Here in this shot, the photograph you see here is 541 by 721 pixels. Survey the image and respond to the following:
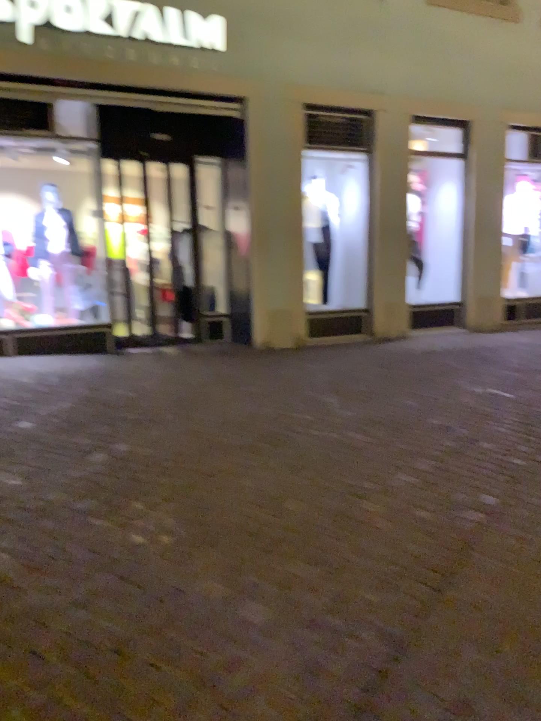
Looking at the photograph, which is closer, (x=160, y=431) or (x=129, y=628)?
(x=129, y=628)

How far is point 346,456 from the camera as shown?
3453 mm

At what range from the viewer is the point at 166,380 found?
16.0 ft

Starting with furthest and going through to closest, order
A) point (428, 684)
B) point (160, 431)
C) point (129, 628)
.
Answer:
point (160, 431) → point (129, 628) → point (428, 684)

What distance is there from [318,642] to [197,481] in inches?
49.5

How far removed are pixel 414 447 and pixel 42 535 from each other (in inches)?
84.3

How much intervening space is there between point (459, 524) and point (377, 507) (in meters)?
0.37

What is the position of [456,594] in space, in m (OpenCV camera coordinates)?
(0.69, 0.89, 2.22)

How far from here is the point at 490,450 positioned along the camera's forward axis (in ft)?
11.8

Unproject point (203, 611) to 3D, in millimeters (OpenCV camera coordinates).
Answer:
(-225, 874, 2039)

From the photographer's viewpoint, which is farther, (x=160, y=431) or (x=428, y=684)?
(x=160, y=431)

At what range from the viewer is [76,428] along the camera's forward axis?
12.0 ft

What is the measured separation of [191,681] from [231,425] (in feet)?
7.30

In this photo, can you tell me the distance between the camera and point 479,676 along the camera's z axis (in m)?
1.84

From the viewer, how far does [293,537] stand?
2535 millimetres

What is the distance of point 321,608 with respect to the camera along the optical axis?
2.09 m

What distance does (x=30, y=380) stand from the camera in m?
4.58

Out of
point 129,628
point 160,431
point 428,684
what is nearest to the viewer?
point 428,684

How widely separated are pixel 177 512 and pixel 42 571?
0.66 metres

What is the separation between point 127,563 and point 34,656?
532mm

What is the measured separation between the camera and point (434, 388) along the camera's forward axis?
16.0 feet

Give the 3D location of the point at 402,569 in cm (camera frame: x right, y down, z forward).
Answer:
(52, 84, 235)
